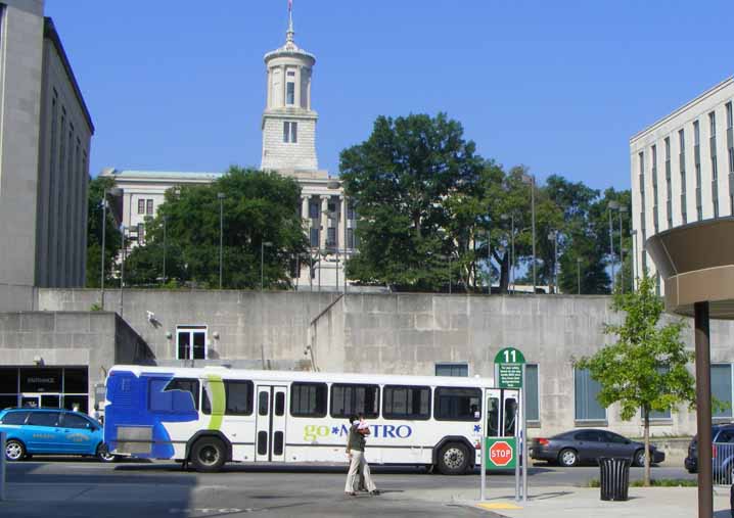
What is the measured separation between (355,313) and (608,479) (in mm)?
21434

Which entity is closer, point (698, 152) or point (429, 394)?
point (429, 394)

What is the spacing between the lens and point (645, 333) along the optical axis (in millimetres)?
26844

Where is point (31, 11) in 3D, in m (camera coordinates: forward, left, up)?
(50.91, 16.01, 11.79)

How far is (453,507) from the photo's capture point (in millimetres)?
20578

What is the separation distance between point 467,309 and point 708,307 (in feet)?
86.5

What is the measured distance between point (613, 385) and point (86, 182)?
189 feet

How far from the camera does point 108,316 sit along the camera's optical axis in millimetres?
41250

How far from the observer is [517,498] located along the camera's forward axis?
72.3 feet

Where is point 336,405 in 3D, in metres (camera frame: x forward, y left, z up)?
(29.62, 0.84, -4.05)

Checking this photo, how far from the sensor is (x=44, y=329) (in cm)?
4088

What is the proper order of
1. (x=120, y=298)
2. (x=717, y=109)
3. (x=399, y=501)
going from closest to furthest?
(x=399, y=501), (x=120, y=298), (x=717, y=109)

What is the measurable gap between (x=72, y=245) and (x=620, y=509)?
181ft

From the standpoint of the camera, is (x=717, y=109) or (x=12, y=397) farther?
(x=717, y=109)

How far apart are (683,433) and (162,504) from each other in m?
28.2

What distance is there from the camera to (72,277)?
233 feet

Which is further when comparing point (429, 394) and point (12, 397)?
point (12, 397)

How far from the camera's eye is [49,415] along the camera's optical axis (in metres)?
31.2

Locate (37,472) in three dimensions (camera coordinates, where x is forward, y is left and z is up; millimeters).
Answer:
(27031, 8344, -5407)

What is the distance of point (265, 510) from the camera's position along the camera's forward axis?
1942 cm

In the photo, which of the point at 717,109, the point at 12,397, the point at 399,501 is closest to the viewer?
the point at 399,501

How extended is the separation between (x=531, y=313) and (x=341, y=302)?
7.58m

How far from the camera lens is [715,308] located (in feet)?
55.7
